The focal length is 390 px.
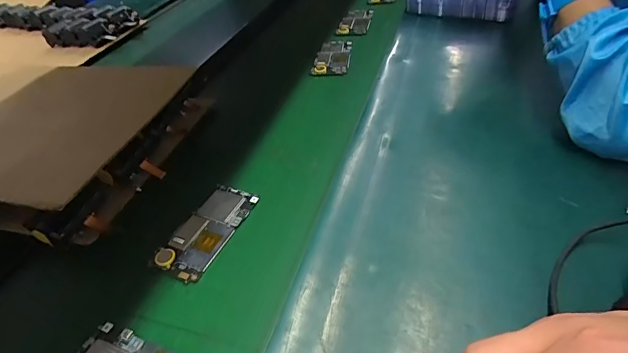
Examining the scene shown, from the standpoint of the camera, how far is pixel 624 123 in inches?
16.02

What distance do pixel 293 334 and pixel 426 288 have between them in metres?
0.12

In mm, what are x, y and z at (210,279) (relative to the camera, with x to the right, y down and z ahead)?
(-101, 100, 375)

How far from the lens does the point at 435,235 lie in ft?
1.28

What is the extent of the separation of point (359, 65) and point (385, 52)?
5.2cm

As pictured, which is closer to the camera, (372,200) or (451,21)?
(372,200)

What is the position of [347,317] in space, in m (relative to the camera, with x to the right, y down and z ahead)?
(0.029, 0.119, 0.329)

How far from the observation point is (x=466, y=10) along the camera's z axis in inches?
29.75

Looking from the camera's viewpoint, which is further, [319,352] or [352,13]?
[352,13]

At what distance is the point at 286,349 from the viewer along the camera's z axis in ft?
1.01

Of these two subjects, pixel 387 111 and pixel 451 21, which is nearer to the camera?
pixel 387 111

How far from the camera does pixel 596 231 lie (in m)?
0.36

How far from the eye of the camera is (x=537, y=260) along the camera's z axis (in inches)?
14.34

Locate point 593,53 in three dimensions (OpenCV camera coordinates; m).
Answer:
(0.289, -0.127, 0.403)

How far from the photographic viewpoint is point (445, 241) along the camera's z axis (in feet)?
1.26

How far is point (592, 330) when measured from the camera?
0.19 metres

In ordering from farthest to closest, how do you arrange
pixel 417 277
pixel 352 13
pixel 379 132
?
pixel 352 13, pixel 379 132, pixel 417 277

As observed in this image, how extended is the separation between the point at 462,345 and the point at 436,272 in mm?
69

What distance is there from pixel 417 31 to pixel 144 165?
55.7 cm

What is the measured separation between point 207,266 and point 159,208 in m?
0.33

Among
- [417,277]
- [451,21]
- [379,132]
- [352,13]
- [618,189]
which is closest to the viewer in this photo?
[417,277]

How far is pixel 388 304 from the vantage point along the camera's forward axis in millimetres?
336

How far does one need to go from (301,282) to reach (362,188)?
138 mm
